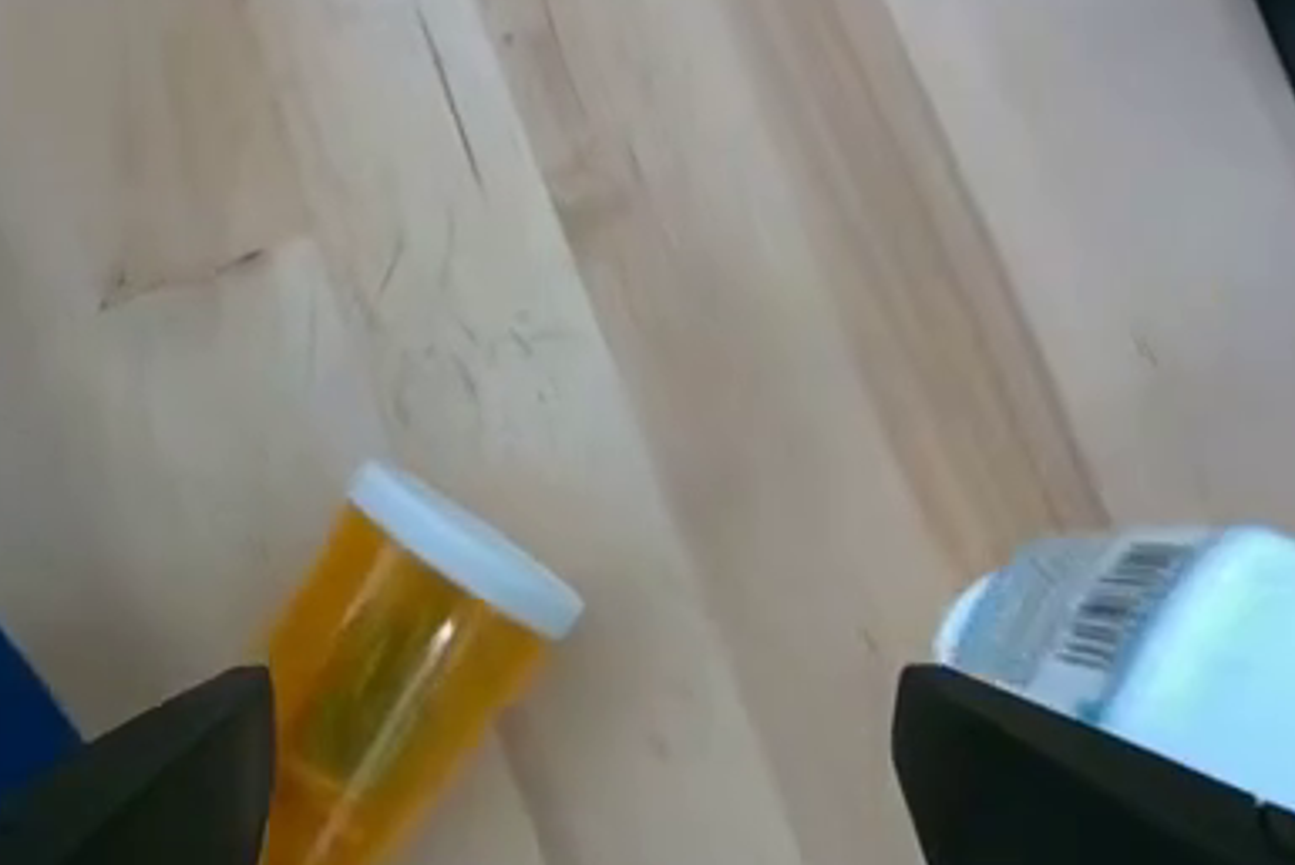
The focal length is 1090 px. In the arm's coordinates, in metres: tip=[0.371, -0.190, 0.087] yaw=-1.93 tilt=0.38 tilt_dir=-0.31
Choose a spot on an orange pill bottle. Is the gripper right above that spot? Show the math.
Orange pill bottle: pixel (428, 617)
Where the gripper would land: (566, 646)
Offset right in the image ≈ -0.021 m
Offset up in the image ≈ 0.005 m
Image right, in the arm's axes = (cos(yaw), sin(yaw)) = (cos(-1.93), sin(-1.93)) = (-0.352, -0.936)
Image up, in the arm's axes = (-sin(yaw), cos(yaw)) = (0.936, -0.352)
Move = offset right × image right + offset up × image up = -0.021 × (-0.352, -0.936) + 0.005 × (0.936, -0.352) = (0.012, 0.018) m
Goal = tip + move = (0.371, -0.190) + (0.012, 0.018) = (0.383, -0.172) m
Length of the move = √(0.012² + 0.018²) = 0.022 m
Lined up (within 0.02 m)? 0.022 ≥ 0.02, so no
